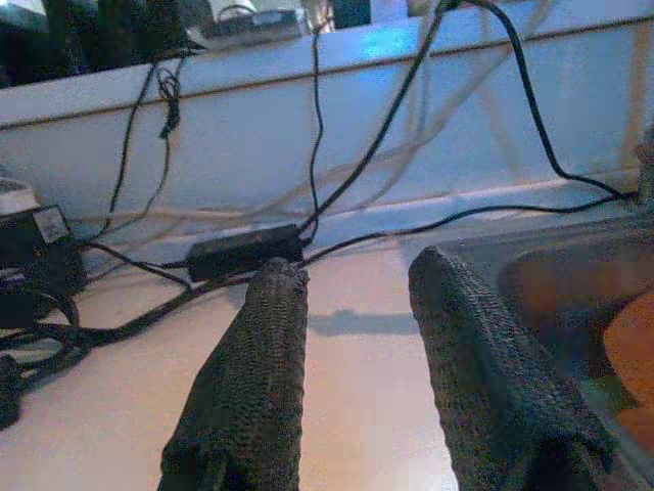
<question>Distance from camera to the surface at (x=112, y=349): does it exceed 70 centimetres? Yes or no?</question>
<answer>No.</answer>
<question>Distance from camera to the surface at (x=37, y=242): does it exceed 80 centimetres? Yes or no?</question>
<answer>No.</answer>
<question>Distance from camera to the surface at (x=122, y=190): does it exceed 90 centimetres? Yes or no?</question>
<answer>No.</answer>
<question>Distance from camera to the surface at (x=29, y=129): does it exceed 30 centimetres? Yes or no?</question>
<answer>Yes.</answer>
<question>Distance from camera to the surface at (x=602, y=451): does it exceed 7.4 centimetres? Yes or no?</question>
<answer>No.</answer>
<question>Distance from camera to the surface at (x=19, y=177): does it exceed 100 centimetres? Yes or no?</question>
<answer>No.</answer>
